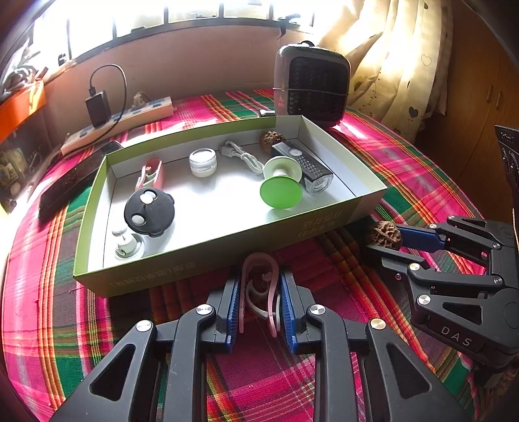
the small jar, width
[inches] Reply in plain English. The real-world width of the small jar is close to 1.1 inches.
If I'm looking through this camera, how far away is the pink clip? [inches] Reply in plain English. The pink clip appears at a camera distance of 4.4 inches.
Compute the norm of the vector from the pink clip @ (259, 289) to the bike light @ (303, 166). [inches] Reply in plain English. Measured point to point, the pink clip and the bike light are 4.5 inches apart.
